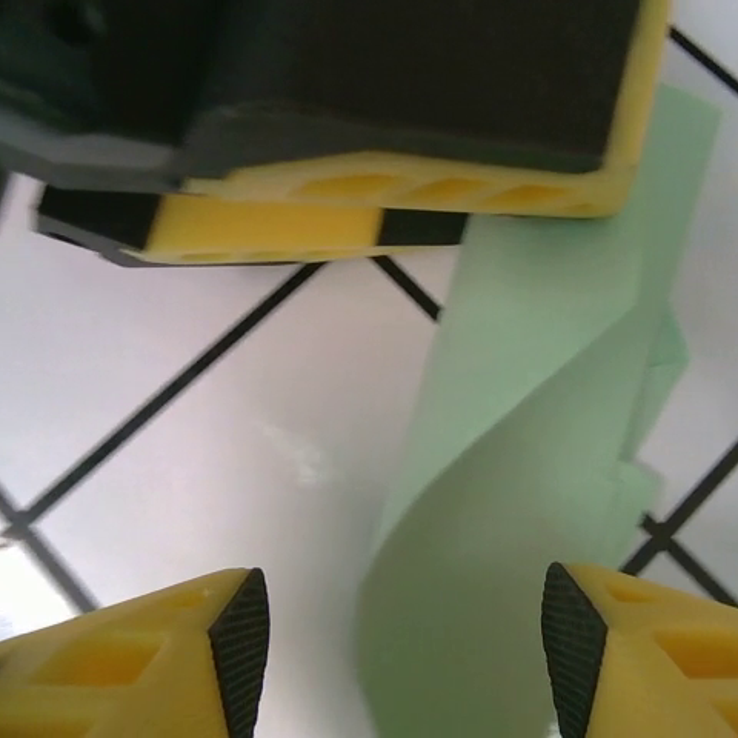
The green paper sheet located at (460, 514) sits 4.3 centimeters from the gripper's fingertips.
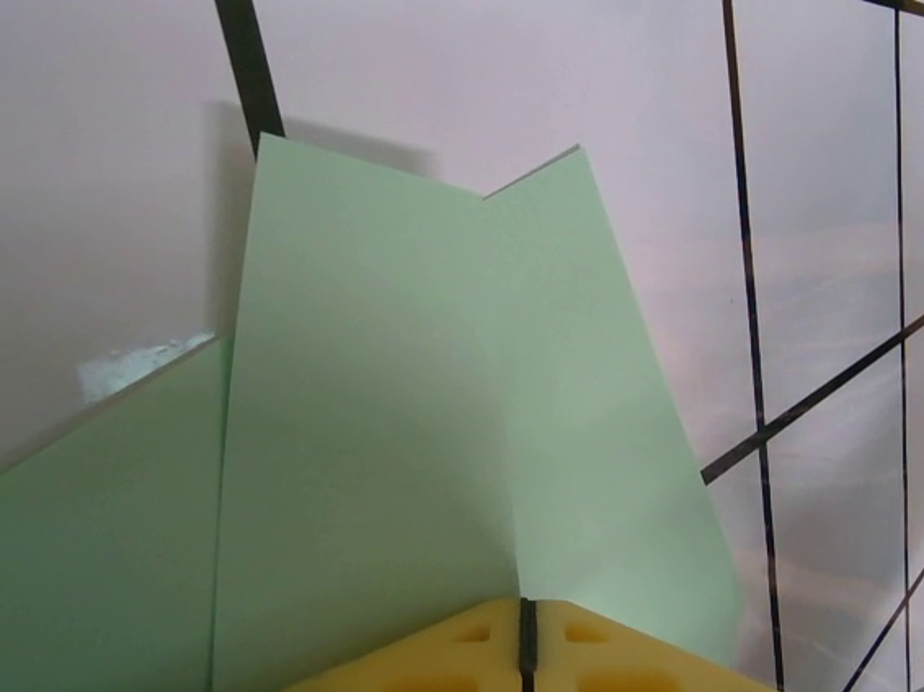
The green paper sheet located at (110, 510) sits 5.7 centimeters from the gripper's fingertips.
